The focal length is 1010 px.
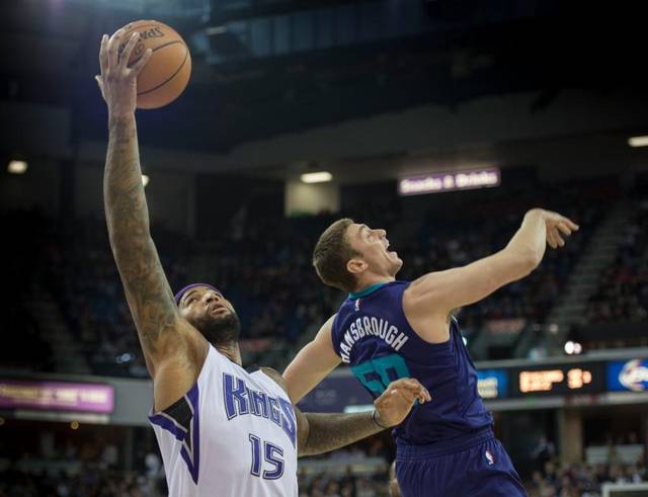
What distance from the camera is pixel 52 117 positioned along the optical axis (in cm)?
3055

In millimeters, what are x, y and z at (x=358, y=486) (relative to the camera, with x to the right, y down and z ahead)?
(727, 4950, 20938)

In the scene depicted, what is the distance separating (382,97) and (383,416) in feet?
87.0

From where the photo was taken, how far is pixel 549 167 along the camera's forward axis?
31.5 metres

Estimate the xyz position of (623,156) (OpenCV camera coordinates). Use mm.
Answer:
(9108, -2805, 30641)

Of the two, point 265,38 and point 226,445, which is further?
point 265,38

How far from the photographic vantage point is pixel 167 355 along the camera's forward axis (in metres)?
3.78

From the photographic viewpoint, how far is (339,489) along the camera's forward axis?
2103 centimetres

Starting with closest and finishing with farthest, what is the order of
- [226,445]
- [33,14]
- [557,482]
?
[226,445] → [557,482] → [33,14]

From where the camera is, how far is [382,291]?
4570 millimetres

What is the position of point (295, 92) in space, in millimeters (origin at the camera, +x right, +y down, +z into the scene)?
(-882, -4766, 30766)

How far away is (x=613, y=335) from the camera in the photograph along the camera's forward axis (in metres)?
21.4

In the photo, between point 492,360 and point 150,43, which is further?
point 492,360

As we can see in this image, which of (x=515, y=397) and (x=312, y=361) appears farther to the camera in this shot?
(x=515, y=397)

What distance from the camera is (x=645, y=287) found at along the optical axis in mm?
23344

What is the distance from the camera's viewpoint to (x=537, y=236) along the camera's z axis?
4.24 meters

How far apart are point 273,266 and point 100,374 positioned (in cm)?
786

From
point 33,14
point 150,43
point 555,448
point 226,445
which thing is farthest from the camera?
point 33,14

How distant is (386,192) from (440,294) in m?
29.1

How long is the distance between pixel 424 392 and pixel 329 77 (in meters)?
25.7

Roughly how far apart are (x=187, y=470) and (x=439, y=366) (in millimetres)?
1255

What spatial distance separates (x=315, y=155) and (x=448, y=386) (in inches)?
1081

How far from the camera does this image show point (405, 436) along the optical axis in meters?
4.70
